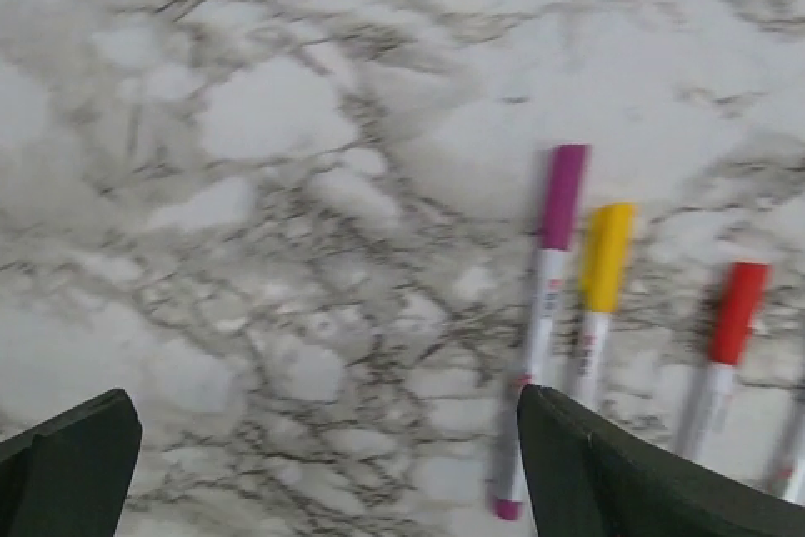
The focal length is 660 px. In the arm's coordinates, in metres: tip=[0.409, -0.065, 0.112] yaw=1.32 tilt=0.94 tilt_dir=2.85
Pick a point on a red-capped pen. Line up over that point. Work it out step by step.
Red-capped pen: pixel (705, 416)
Going straight down, the gripper lands at: (322, 388)
Gap right in the picture: about 0.142 m
Gap up in the picture: about -0.011 m
Picture right, in the arm's axes = (cos(yaw), sin(yaw)) = (cos(1.32), sin(1.32)) = (0.248, 0.969)
Picture up, in the arm's axes = (-sin(yaw), cos(yaw)) = (-0.969, 0.248)
Move = gap right * picture right + gap up * picture up = 0.142 * (0.248, 0.969) + (-0.011) * (-0.969, 0.248) = (0.046, 0.135) m
New position = tip + move = (0.409, -0.065) + (0.046, 0.135) = (0.455, 0.070) m
Length of the move = sqrt(0.046^2 + 0.135^2) = 0.143 m
Lined up to begin with (within 0.02 m)? 0.143 >= 0.02, so no
